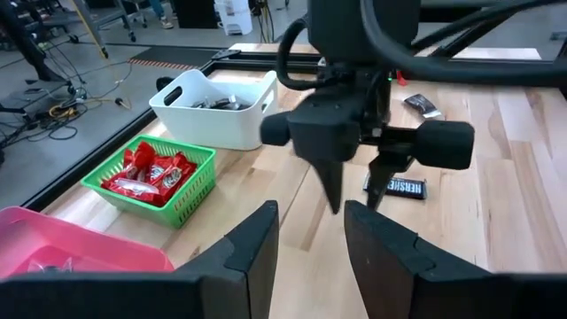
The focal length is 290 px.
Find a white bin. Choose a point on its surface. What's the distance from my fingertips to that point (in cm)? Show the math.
Where the fingertips would meet: pixel (312, 212), depth ≈ 11.0 cm
White bin: pixel (221, 128), depth ≈ 44.9 cm
Ahead = object depth - fingertip depth = 44.9 - 11.0 = 33.9 cm
Right of the fingertips ≈ -11.0 cm
Down from the fingertips ≈ -7.1 cm
Straight-line distance = √(ahead² + right² + down²) = √(33.9² + (-11.0)² + (-7.1)²) = 36.3 cm
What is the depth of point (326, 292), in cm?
28.5
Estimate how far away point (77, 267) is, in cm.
34.2
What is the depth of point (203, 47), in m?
3.67
